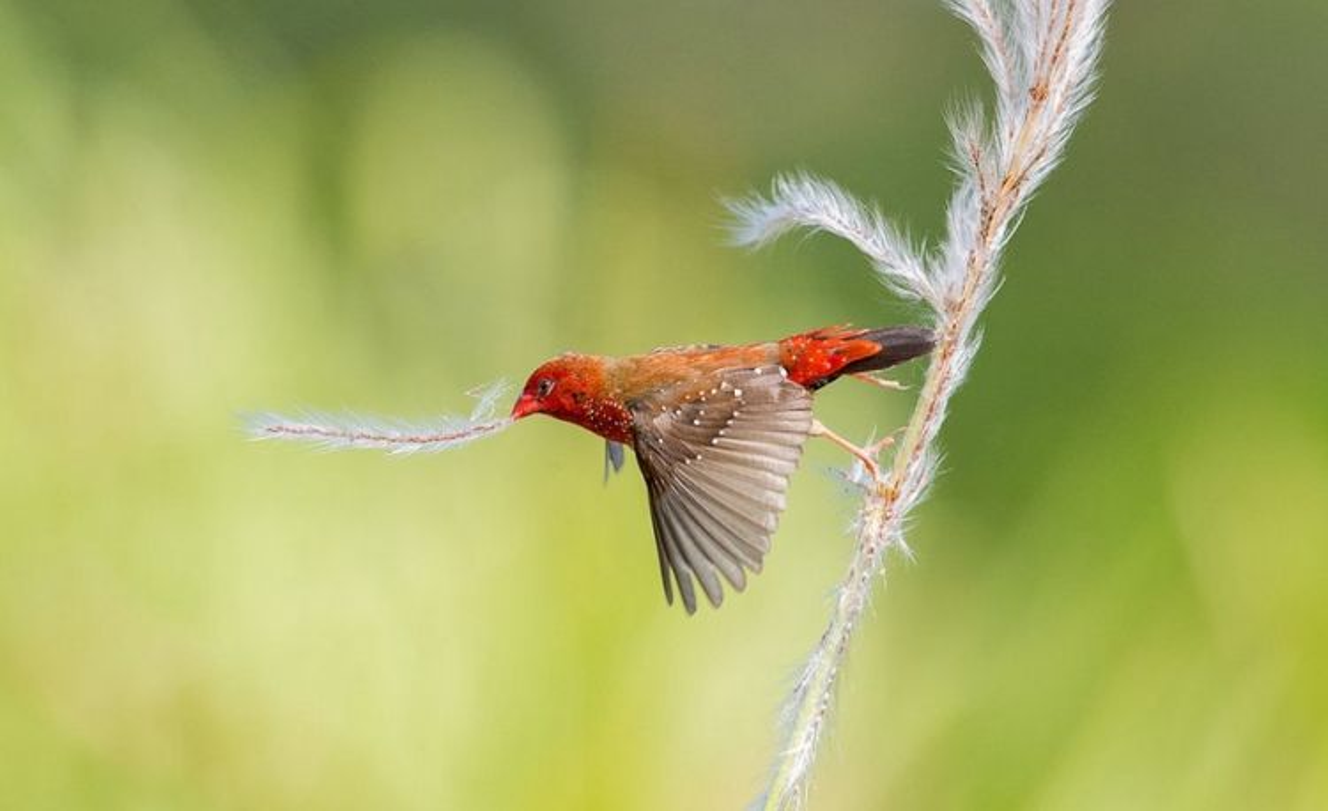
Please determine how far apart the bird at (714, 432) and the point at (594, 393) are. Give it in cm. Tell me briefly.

Going straight from the bird at (714, 432) to the point at (594, 393) covers 3.9 cm.

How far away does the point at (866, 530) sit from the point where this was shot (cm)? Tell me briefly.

Looking through the camera, the point at (866, 530) is about 53.5 cm away.

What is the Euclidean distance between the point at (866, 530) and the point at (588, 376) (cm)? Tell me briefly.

As the crow flies, the point at (866, 530) to the point at (588, 376) is 8.7 cm.

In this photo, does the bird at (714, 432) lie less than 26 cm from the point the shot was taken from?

No

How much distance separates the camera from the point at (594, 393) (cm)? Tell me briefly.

In this image, the depth of the point at (594, 393) is roughly 58.5 cm.

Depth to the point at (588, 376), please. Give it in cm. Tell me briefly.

The distance from the camera to the point at (588, 376) is 58.3 cm.

